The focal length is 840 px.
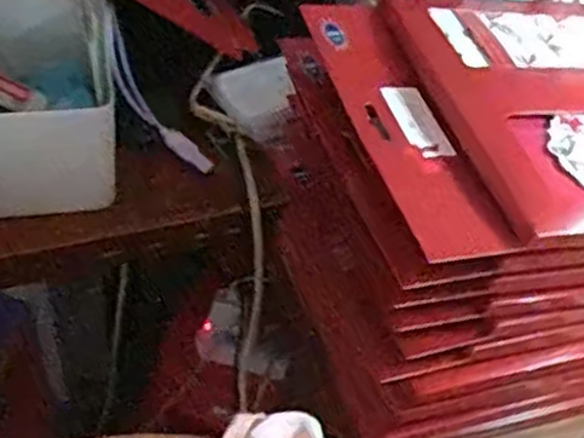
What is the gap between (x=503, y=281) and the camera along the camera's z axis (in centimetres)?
42.9

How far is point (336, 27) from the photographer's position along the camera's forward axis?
0.49 metres

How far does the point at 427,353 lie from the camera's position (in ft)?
1.49

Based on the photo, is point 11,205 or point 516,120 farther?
point 11,205

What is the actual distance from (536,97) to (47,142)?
0.31m

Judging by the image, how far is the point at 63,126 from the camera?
545mm

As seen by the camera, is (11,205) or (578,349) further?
(11,205)

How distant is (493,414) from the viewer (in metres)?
0.52

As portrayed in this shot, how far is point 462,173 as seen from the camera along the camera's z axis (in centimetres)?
44.1

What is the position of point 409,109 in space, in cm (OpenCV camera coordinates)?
(6.6, -6.1, 47.2)

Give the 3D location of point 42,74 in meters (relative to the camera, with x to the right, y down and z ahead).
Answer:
(-0.194, -0.113, 0.650)

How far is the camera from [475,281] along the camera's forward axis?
41.9 cm

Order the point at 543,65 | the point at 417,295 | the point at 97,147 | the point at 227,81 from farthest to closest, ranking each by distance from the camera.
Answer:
the point at 227,81
the point at 97,147
the point at 543,65
the point at 417,295

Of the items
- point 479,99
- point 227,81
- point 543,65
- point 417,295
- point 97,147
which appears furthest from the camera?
point 227,81

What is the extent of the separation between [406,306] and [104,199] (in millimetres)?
293

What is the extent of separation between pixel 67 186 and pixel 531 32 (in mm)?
328

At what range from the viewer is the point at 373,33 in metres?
0.48

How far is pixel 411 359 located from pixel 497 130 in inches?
5.14

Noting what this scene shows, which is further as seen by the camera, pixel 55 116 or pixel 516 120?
pixel 55 116

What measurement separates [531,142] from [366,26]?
11.6 cm

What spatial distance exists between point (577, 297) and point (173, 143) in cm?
32.1

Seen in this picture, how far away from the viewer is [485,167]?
1.435 ft

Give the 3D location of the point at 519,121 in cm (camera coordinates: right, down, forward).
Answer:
(12.1, -5.2, 45.0)
